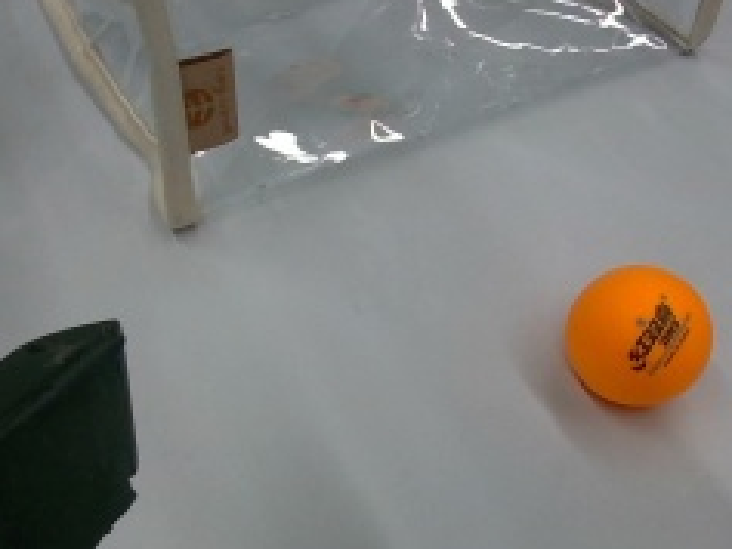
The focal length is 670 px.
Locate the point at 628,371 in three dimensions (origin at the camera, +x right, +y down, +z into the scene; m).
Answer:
(0.069, 0.026, 0.172)

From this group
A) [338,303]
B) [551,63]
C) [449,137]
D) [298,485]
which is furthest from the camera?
[551,63]

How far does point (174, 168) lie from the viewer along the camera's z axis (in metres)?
0.209

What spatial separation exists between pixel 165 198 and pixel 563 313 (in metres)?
0.133

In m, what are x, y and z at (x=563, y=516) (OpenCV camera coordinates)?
(0.053, 0.065, 0.174)

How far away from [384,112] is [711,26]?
0.510ft

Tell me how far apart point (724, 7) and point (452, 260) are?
22.1cm

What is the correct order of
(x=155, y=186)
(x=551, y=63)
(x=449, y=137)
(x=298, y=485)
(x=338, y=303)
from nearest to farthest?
(x=298, y=485), (x=338, y=303), (x=155, y=186), (x=449, y=137), (x=551, y=63)

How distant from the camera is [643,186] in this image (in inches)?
9.88

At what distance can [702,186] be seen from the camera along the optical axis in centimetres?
25.2

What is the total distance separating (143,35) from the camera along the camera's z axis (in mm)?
177

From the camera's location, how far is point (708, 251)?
0.232 meters

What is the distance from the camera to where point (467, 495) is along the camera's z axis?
177 millimetres

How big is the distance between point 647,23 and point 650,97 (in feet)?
0.164

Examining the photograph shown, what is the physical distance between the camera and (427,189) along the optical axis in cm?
24.8

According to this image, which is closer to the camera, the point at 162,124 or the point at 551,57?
the point at 162,124

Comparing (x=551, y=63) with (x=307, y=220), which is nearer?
(x=307, y=220)

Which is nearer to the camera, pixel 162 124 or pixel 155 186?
pixel 162 124

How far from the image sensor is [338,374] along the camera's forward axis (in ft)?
0.654

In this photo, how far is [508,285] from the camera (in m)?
0.221

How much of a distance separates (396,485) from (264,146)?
5.56 inches

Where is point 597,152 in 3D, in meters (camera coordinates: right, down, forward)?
(0.092, -0.048, 0.262)

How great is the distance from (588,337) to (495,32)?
0.181 m
